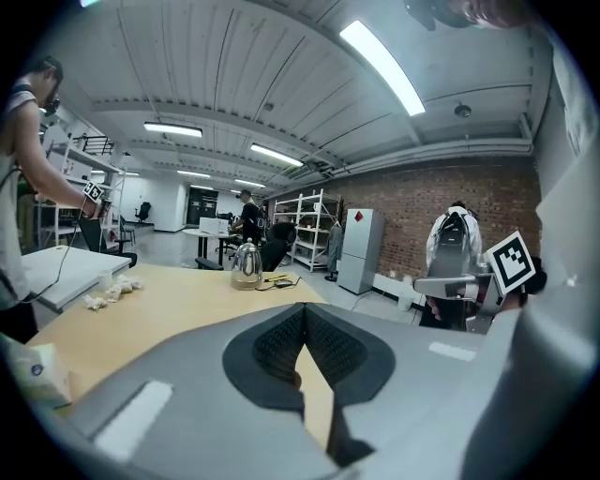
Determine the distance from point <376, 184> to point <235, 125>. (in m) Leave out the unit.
2.88
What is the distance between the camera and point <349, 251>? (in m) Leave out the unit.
2.47
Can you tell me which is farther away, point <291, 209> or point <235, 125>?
point <291, 209>
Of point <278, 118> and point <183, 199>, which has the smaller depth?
point <278, 118>
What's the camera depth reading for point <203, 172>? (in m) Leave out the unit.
4.24
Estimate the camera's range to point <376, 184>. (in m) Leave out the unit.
2.66
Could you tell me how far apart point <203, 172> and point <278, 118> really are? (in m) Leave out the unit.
3.85
